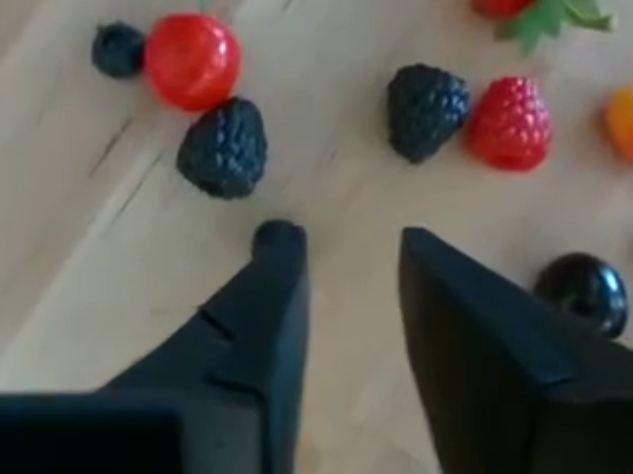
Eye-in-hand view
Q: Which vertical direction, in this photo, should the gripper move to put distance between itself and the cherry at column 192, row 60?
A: down
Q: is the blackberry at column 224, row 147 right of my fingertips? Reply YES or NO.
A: NO
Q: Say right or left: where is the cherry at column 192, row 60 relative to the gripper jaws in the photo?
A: left
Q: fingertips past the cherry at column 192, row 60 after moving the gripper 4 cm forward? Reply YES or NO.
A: NO
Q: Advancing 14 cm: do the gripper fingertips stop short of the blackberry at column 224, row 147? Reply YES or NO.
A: NO
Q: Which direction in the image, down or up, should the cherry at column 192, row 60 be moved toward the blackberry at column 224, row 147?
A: down
